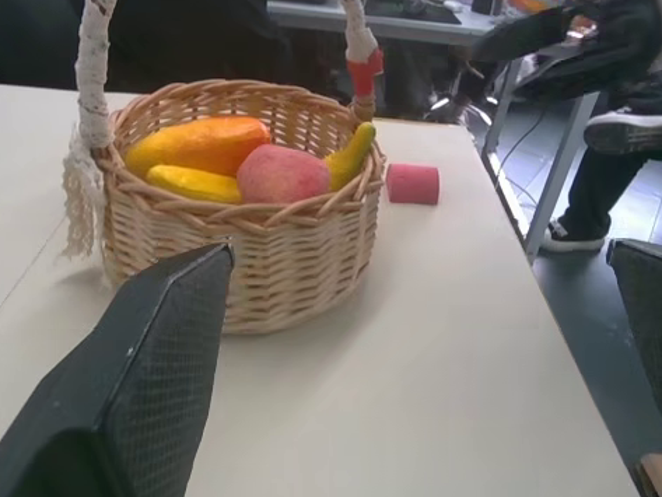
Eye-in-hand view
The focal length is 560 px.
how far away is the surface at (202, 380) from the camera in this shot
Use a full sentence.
The distance from the camera to the surface at (202, 380) is 0.086 m.
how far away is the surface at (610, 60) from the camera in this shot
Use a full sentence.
The distance from the camera to the surface at (610, 60) is 0.310 m.
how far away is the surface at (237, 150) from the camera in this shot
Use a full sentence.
The distance from the camera to the surface at (237, 150) is 0.407 m.
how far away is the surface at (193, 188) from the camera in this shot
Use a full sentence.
The distance from the camera to the surface at (193, 188) is 0.362 m.
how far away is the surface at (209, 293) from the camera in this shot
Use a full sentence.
The distance from the camera to the surface at (209, 293) is 0.090 m.
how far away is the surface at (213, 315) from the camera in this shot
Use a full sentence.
The distance from the camera to the surface at (213, 315) is 0.092 m.
